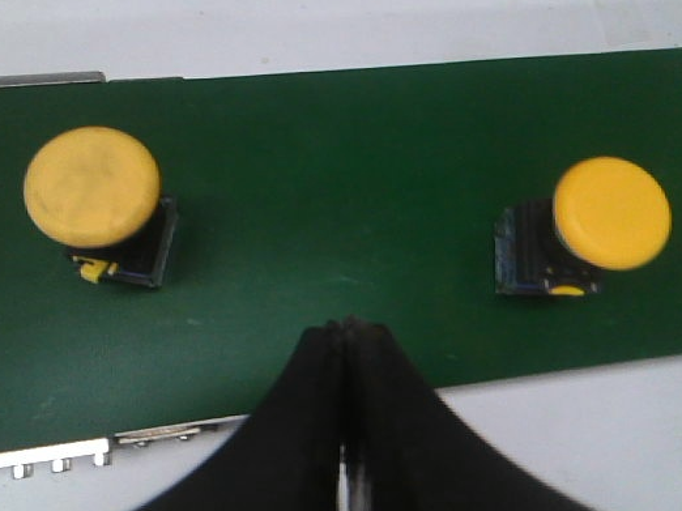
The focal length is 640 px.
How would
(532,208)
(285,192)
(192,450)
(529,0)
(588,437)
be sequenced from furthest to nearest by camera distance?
(529,0), (588,437), (192,450), (285,192), (532,208)

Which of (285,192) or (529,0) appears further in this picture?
(529,0)

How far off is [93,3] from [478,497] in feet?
1.212

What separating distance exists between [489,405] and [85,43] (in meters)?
0.292

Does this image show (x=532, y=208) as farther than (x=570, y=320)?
No

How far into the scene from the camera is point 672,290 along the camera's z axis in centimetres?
28.4

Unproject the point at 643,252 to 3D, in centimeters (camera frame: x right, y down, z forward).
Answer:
(9.7, -0.1, 20.6)

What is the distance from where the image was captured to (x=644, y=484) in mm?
333

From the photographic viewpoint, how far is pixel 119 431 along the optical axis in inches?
9.58

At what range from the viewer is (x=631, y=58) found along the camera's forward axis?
311 mm

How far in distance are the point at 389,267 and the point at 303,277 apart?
37 millimetres

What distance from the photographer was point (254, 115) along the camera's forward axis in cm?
28.1

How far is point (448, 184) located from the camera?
0.933ft

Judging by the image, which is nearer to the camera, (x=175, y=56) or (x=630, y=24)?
(x=175, y=56)

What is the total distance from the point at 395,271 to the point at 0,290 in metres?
0.157

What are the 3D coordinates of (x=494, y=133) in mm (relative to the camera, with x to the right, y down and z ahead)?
(71, -56, 293)

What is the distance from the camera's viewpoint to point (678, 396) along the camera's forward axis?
1.139ft

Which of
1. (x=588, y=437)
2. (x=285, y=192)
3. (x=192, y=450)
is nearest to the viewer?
(x=285, y=192)

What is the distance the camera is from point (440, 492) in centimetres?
6.7

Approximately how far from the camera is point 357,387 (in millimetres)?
103

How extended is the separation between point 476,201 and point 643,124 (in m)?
0.094

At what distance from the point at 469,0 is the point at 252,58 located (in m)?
0.140

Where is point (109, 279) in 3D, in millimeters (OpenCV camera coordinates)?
(-90, 9, 250)
